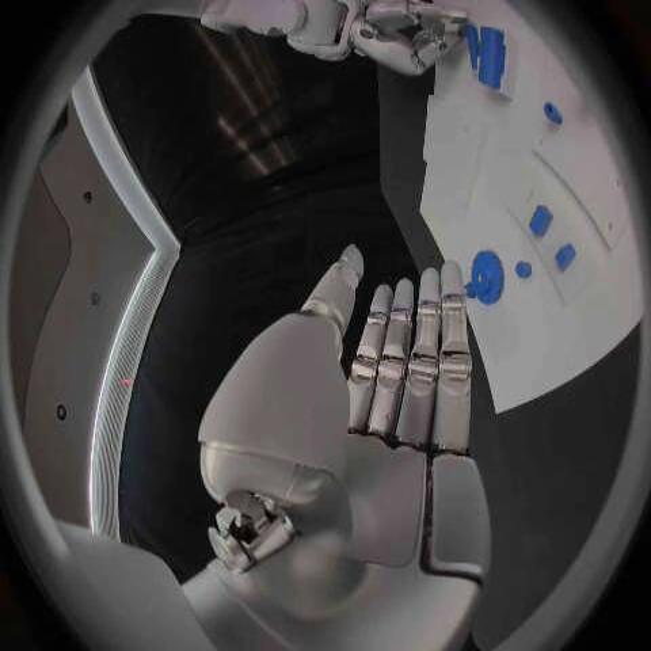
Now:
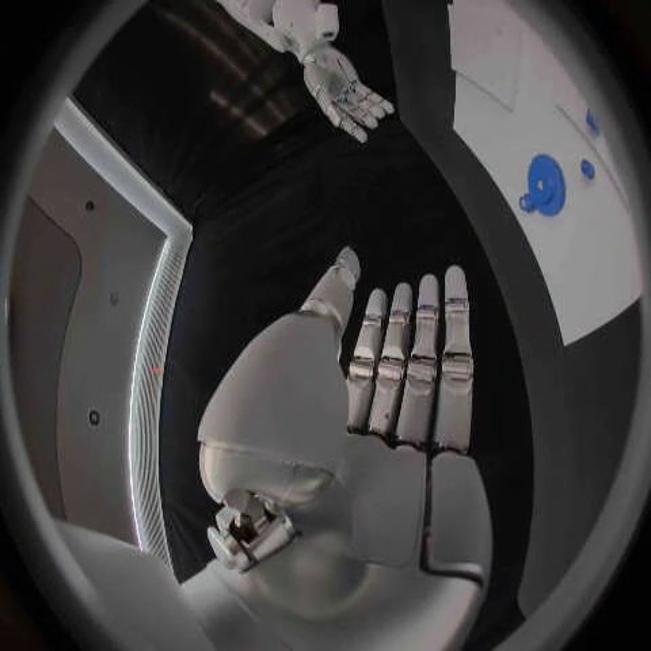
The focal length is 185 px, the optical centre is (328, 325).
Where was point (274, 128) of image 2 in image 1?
[275, 169]
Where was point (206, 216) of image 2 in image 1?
[195, 239]
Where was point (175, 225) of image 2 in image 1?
[164, 241]
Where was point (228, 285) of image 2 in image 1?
[207, 317]
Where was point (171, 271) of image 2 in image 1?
[154, 286]
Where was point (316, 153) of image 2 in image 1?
[308, 205]
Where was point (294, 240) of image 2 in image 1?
[275, 290]
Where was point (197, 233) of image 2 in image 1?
[184, 254]
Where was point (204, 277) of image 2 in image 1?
[185, 301]
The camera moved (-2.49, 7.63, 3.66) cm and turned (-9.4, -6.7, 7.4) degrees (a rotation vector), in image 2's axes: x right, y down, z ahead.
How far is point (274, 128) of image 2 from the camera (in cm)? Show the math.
Match in image 1: (275, 169)
Lens distortion: too large to triangulate
Depth by eye ≈ 101.4 cm
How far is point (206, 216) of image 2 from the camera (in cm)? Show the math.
Match in image 1: (195, 239)
Lens distortion: too large to triangulate
Depth by eye ≈ 137.9 cm
